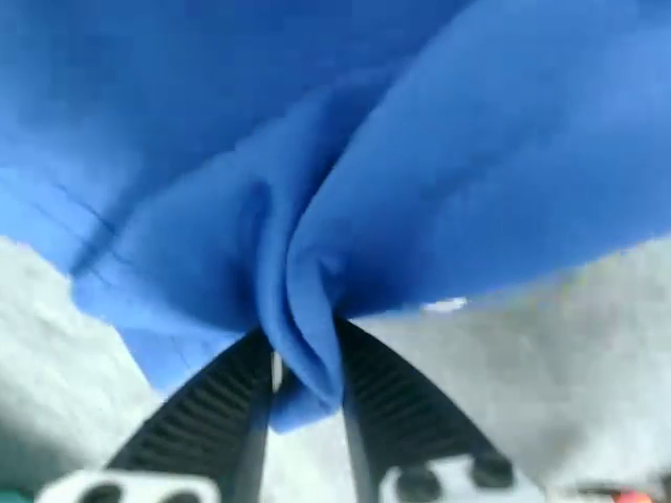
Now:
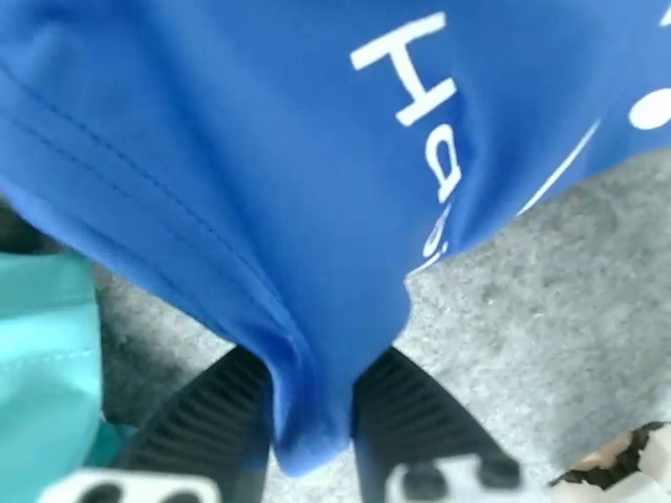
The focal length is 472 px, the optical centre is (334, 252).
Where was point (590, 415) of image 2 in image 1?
hidden
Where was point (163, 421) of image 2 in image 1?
on the gripper
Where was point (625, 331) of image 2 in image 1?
[501, 426]
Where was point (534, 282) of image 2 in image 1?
hidden
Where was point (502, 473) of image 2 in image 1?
on the gripper
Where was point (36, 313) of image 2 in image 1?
out of view
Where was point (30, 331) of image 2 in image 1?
out of view
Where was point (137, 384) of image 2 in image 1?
[26, 461]
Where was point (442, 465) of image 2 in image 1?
on the gripper
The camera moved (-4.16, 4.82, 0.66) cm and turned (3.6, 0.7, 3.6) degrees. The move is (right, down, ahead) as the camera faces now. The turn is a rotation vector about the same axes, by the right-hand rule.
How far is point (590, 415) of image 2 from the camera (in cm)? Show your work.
Same point in image 1: hidden, so can't triangulate
Depth ≈ 20.8 cm
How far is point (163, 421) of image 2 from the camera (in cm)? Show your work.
Same point in image 1: it moves with the camera, so can't triangulate
Depth ≈ 8.9 cm
